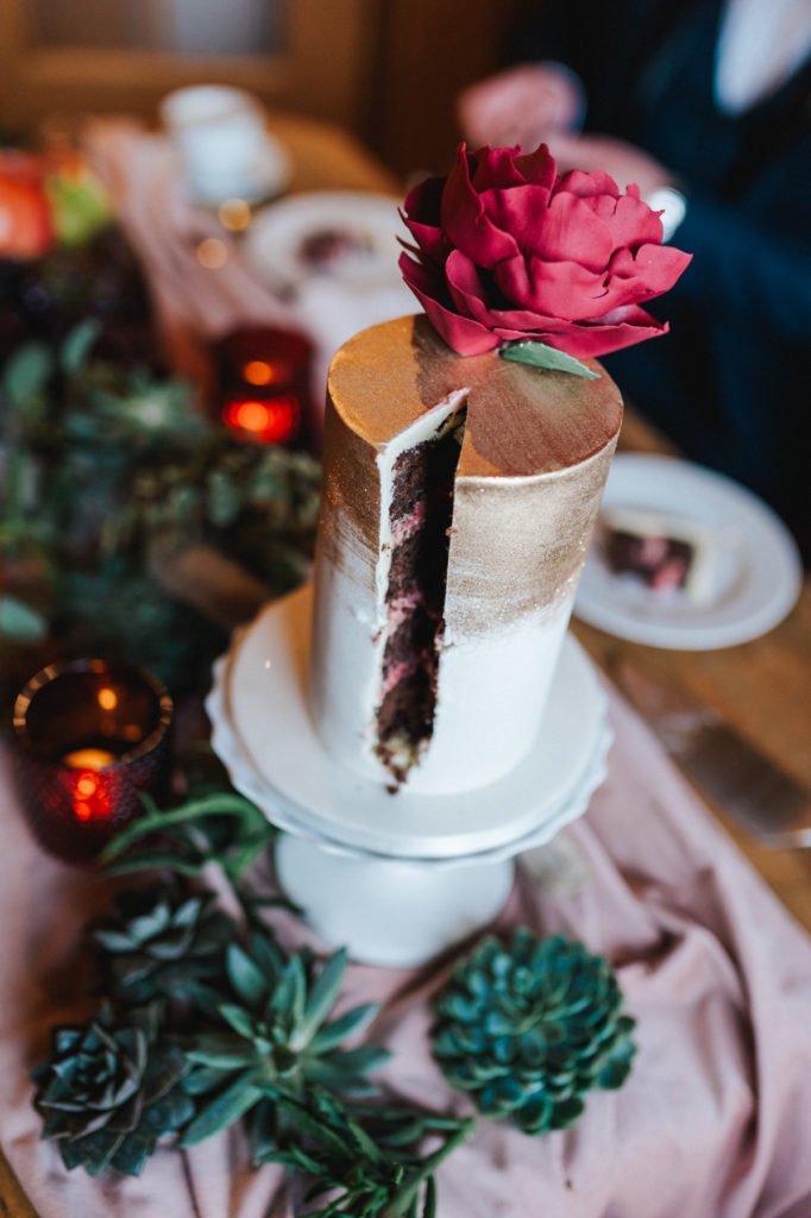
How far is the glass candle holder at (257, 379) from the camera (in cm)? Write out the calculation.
Edge pixels: (266, 325), (267, 444)
Physical size ≈ 10.9 cm
Apparent size = √((267 - 266)² + (444 - 325)²) = 119 px
Focal length ≈ 950 px
Distance = focal length · physical size / apparent size = 950 · 10.9 / 119 = 87.0 cm
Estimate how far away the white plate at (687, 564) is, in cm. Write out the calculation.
Edge pixels: (578, 584), (802, 583)
Physical size ≈ 20.1 cm
Apparent size = √((802 - 578)² + (584 - 583)²) = 224 px
Distance = focal length · physical size / apparent size = 950 · 20.1 / 224 = 85.2 cm
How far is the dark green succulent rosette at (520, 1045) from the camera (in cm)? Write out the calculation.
Edge pixels: (529, 931), (530, 1135)
Physical size ≈ 11.0 cm
Apparent size = √((530 - 529)² + (1135 - 931)²) = 204 px
Distance = focal length · physical size / apparent size = 950 · 11.0 / 204 = 51.2 cm
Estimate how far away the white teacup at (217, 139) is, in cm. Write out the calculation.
Edge pixels: (202, 86), (250, 204)
Physical size ≈ 17.3 cm
Apparent size = √((250 - 202)² + (204 - 86)²) = 127 px
Distance = focal length · physical size / apparent size = 950 · 17.3 / 127 = 129.4 cm
